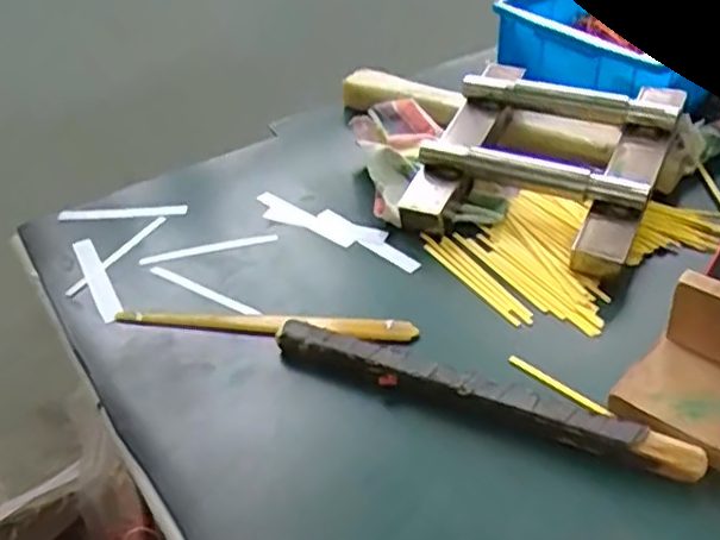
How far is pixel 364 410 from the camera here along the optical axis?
1.527ft

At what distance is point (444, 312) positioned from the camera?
0.533 meters

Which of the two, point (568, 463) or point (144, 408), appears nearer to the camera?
point (568, 463)

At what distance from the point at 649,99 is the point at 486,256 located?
195 mm

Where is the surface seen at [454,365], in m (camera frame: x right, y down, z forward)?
(0.060, 0.061, 0.477)

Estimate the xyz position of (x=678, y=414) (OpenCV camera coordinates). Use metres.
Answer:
(0.184, 0.083, 0.432)

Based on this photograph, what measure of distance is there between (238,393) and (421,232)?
21.4 centimetres

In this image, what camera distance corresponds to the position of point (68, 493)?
0.837 m

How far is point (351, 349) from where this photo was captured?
48.9cm

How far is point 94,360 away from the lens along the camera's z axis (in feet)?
1.674

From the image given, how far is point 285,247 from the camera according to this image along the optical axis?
60.8 cm

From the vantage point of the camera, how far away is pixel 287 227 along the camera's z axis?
621 millimetres

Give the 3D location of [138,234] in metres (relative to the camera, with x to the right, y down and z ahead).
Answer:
(-0.181, -0.029, 0.614)

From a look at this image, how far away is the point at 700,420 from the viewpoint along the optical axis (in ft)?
1.407

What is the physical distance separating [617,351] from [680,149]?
226 millimetres

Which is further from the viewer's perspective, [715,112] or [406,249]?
[715,112]

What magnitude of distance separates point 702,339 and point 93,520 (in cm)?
68.6

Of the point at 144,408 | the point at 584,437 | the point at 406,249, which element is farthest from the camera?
the point at 406,249

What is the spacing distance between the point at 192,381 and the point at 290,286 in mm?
117

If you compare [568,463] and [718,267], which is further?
[718,267]

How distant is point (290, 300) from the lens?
55.9cm

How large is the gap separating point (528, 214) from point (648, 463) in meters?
0.244

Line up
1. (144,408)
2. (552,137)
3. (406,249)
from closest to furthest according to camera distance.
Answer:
1. (144,408)
2. (406,249)
3. (552,137)
